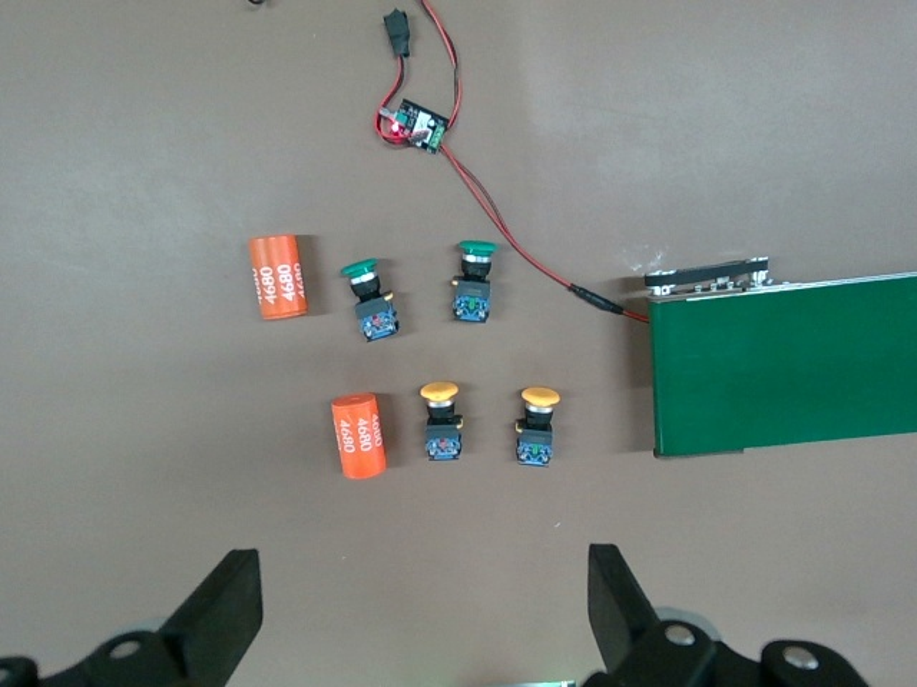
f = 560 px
Is the yellow button near 539,397 positioned less than 20 cm from the arm's fingertips?
[1] No
[2] Yes

1

Determine if the end effector, advanced 75 cm along its pointing direction, would still be short of the orange cylinder near 275,254.
[1] Yes
[2] No

2

How do I reposition the tool tip sideways and up or down so it's aimed at the orange cylinder near 275,254?
[1] right: 17 cm, up: 12 cm
[2] left: 17 cm, down: 12 cm
[3] right: 17 cm, down: 12 cm
[4] left: 17 cm, up: 12 cm

4

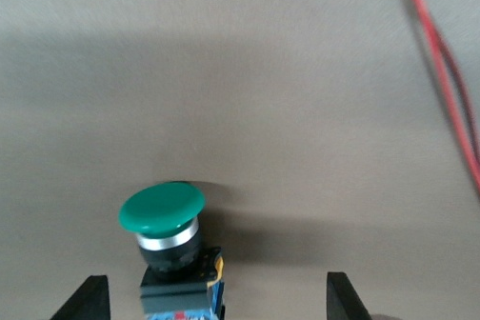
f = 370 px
Is the green-capped button positioned less than 2 cm from the arm's fingertips?
[1] No
[2] Yes

1

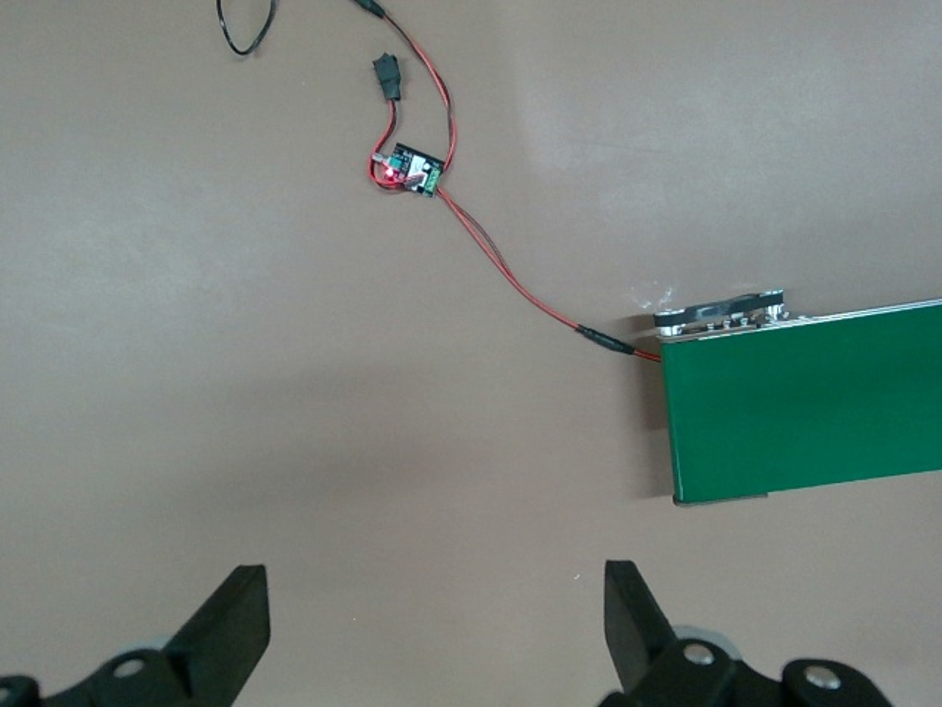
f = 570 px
Is the small circuit board near 414,168 positioned less than 18 cm from the arm's fingertips?
[1] No
[2] Yes

1

